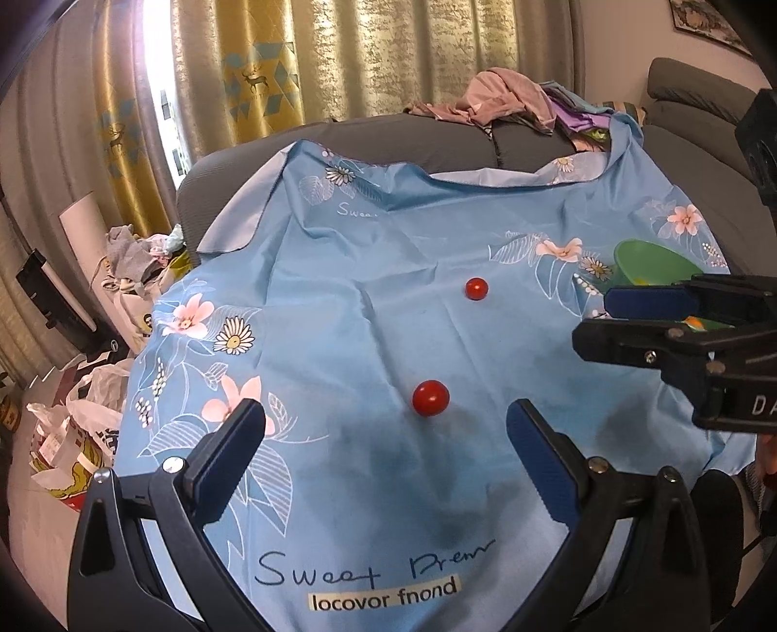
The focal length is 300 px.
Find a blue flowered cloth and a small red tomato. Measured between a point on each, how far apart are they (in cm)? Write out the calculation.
Blue flowered cloth: pixel (368, 514), depth ≈ 18.1 cm
Small red tomato: pixel (430, 395), depth ≈ 23.9 cm
Offset across the image ≈ 9.2 cm
Depth offset = 23.9 − 18.1 = 5.8 cm
Straight-line distance = √(offset across the image² + depth offset²) = √(9.2² + 5.8²) = 10.9 cm
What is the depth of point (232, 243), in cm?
53.9
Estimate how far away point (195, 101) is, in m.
0.600
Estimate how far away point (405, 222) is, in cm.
54.0
